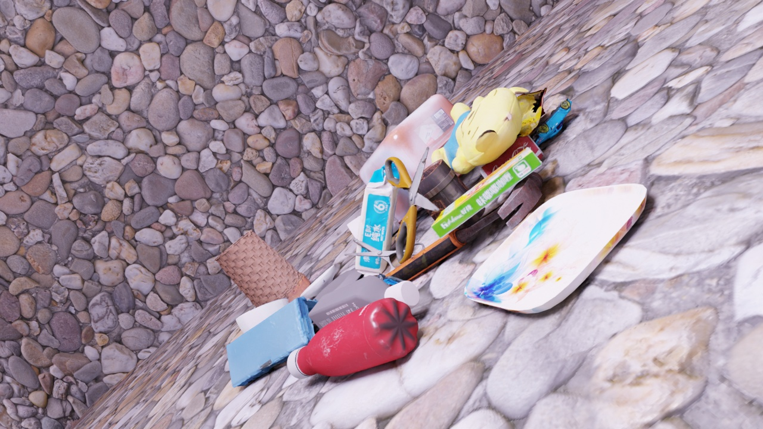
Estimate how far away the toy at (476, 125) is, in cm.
90.8
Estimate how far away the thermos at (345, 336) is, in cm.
72.4
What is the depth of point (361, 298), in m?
0.732
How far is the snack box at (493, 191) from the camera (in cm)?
78.6
